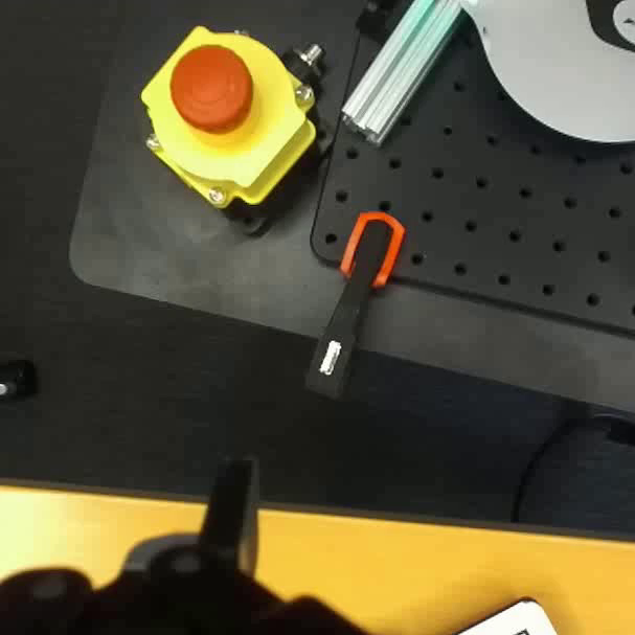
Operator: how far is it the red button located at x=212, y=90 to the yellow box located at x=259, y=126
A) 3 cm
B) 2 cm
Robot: A) 3 cm
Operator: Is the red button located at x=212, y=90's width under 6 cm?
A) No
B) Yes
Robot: B) Yes
